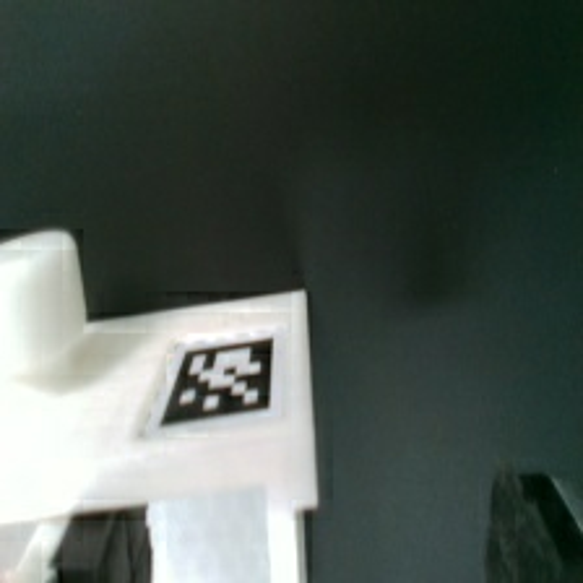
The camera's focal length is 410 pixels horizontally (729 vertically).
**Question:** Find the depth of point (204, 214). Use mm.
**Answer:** Estimated at 115 mm.

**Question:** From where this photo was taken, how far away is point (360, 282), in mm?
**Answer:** Approximately 118 mm.

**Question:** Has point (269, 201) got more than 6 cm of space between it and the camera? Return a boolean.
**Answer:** True

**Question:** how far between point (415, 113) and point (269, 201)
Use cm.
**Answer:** It comes to 4.2 cm.

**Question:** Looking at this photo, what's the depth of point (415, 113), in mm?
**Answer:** I'd estimate 111 mm.

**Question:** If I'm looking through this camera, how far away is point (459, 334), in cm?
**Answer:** 12.0 cm.

